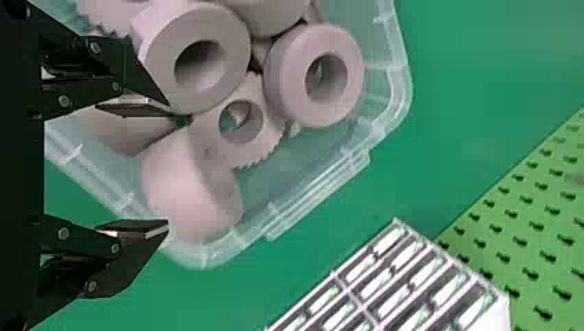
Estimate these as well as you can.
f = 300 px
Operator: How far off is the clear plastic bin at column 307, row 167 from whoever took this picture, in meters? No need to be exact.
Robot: 0.32m
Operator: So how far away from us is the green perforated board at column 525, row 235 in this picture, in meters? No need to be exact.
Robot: 0.60m
